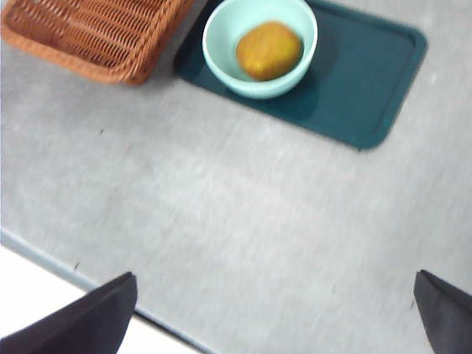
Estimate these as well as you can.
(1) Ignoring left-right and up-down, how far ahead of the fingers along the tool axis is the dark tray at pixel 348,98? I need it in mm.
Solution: Around 328 mm forward.
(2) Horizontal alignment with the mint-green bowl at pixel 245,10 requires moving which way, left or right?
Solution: Left, as far as I can tell.
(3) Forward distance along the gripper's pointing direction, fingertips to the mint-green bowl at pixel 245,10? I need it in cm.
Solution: Still 36.4 cm.
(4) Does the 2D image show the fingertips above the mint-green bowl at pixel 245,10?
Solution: No.
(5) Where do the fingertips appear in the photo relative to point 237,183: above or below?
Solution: The fingertips appear below point 237,183 in the photo.
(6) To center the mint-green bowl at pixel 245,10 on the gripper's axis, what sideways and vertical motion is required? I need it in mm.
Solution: The gripper should go 33 mm to the left and 108 mm up.
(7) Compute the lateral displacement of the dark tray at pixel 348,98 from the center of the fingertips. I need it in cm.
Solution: 8.1 cm to the right, approximately.
